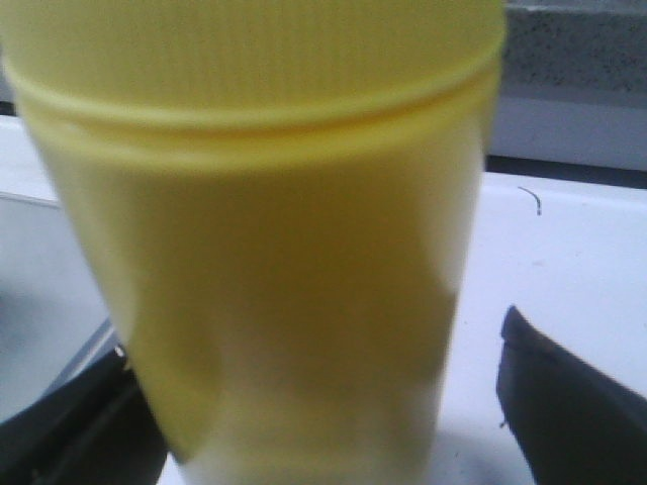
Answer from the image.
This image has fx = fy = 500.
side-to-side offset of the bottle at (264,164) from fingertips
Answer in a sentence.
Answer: The horizontal offset in the image from the tool tip to the bottle at (264,164) is 1.1 cm left.
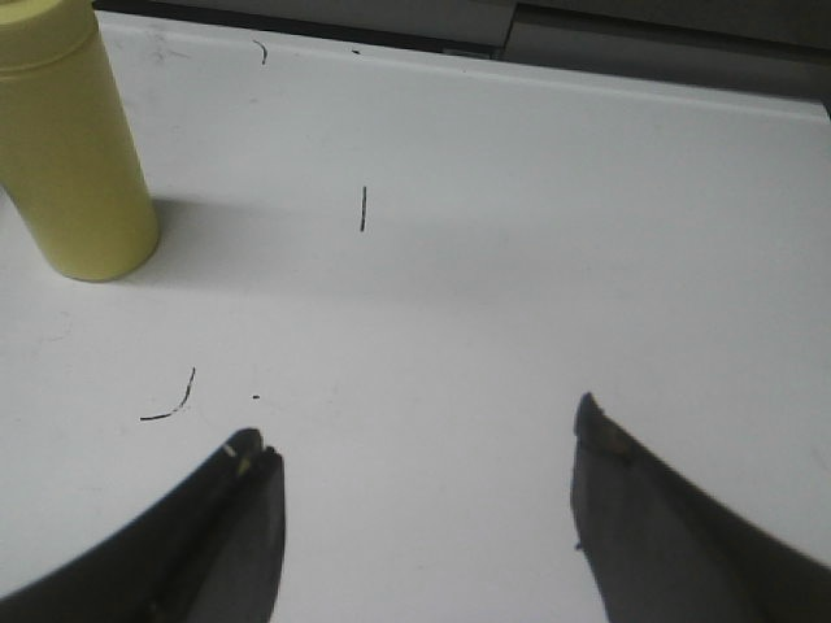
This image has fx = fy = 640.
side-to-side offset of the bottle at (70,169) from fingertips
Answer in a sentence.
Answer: The horizontal offset in the image from the tool tip to the bottle at (70,169) is 15.9 cm left.
